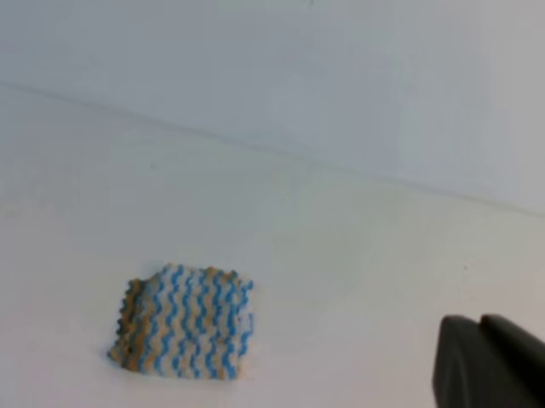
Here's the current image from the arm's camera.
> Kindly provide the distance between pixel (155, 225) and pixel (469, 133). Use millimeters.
328 millimeters.
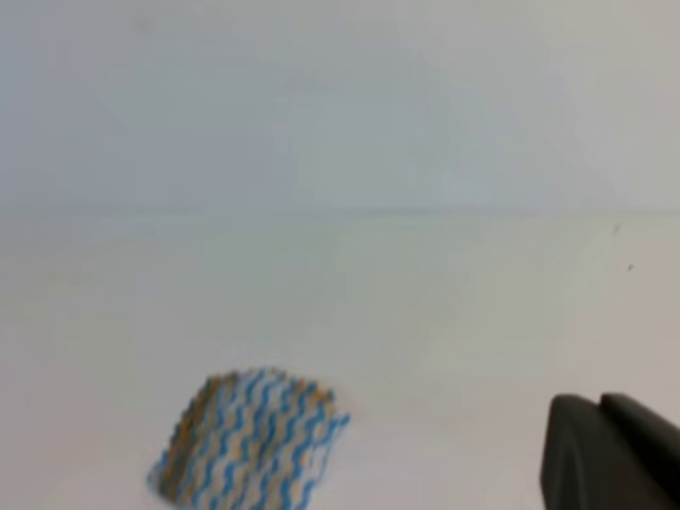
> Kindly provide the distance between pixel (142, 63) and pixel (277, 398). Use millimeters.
267 millimeters.
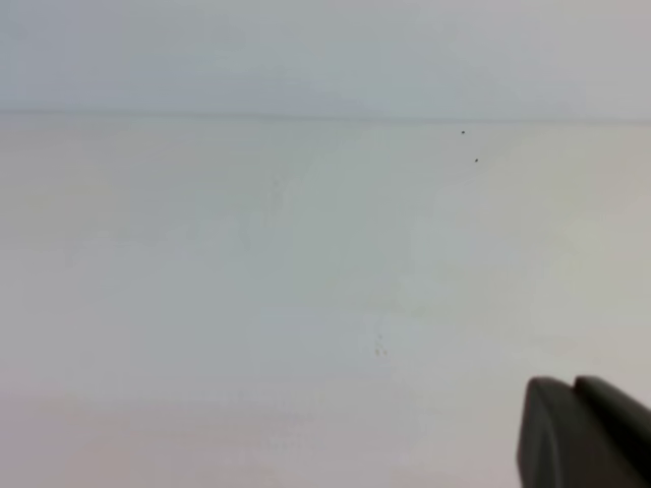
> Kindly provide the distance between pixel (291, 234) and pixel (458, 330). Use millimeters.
120 millimeters.
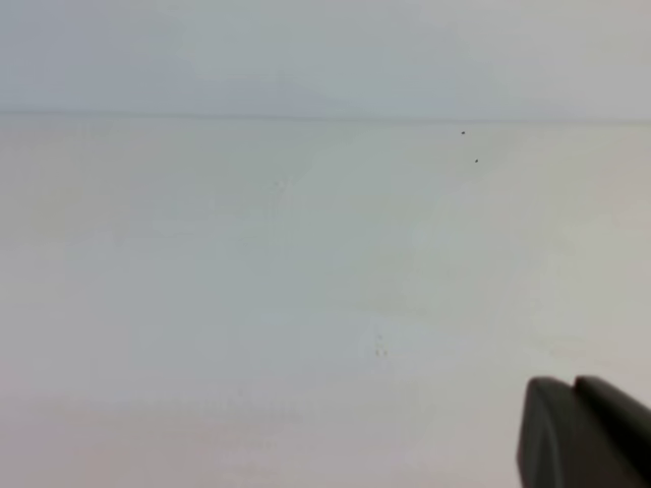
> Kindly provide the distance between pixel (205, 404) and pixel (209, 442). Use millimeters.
20 millimeters.
